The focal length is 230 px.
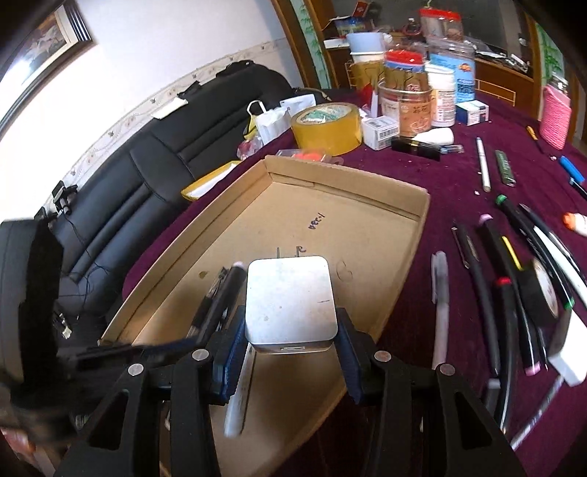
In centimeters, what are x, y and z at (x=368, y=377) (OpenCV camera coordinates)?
(2.8, 4.4, 6.8)

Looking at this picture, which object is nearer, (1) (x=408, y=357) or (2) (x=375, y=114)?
(1) (x=408, y=357)

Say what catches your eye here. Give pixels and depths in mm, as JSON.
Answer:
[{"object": "black sofa", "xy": [128, 176], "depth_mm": 797}, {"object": "white plug charger", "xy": [290, 301], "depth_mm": 113}, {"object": "tape roll", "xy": [327, 127], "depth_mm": 269}]

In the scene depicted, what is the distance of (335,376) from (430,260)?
0.125 metres

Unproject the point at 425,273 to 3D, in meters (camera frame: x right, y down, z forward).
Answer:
(0.114, 0.018, 0.165)

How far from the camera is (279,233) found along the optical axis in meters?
0.233

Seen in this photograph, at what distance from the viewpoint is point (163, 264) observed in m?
0.216

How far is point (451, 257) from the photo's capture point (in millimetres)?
164

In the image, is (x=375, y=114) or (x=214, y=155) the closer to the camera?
(x=375, y=114)

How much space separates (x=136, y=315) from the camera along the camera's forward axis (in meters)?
0.201

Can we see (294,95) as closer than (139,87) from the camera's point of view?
No

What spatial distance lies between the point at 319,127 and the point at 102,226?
102.1 cm

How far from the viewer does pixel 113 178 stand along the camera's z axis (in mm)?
756

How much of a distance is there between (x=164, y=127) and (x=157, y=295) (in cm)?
101.5

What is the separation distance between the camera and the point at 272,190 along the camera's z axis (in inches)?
11.24

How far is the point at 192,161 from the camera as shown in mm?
954

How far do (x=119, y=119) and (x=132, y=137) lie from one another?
18.9cm

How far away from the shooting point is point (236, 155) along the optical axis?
1.069 m
